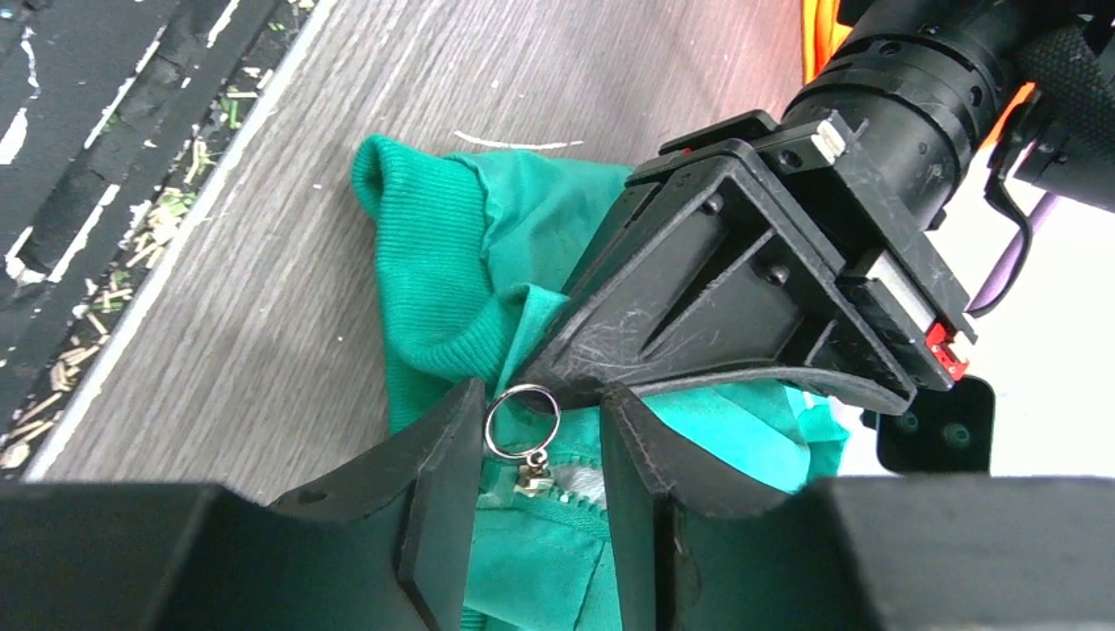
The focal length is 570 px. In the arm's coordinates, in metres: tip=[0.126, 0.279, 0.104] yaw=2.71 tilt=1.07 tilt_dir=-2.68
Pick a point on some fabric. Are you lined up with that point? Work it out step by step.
Fabric: at (489, 217)
Where the gripper would land if lowered straight down: (356, 352)
Error right in the image ≈ 0.027 m
Error up in the image ≈ 0.047 m
Image right, in the arm's axes = (cos(yaw), sin(yaw)) = (cos(2.71), sin(2.71)) = (-0.908, 0.418)
Image up, in the arm's axes = (-sin(yaw), cos(yaw)) = (-0.418, -0.908)
Move = error right * image right + error up * image up = 0.027 * (-0.908, 0.418) + 0.047 * (-0.418, -0.908) = (-0.044, -0.031) m
Goal = tip + move = (0.126, 0.279) + (-0.044, -0.031) = (0.082, 0.248) m
Distance to move = sqrt((-0.044)^2 + (-0.031)^2) = 0.054 m
Lined up (within 0.02 m)? 0.054 >= 0.02, so no
